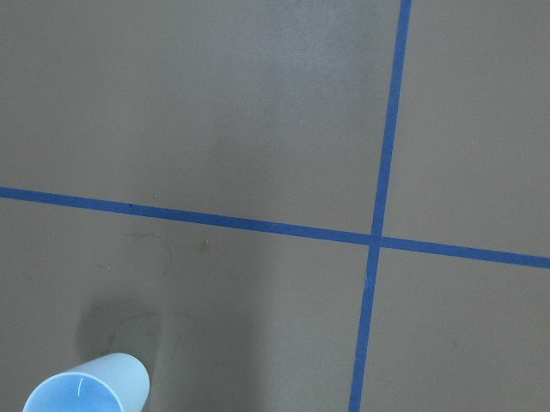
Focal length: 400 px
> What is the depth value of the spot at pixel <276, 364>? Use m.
0.358 metres
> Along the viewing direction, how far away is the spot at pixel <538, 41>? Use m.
0.369 metres
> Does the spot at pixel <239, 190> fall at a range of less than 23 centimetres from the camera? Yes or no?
no
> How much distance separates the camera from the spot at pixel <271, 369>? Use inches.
14.1 inches
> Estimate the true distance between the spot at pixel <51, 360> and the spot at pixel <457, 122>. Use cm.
43.3 centimetres
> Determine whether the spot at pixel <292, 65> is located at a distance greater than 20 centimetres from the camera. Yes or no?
yes
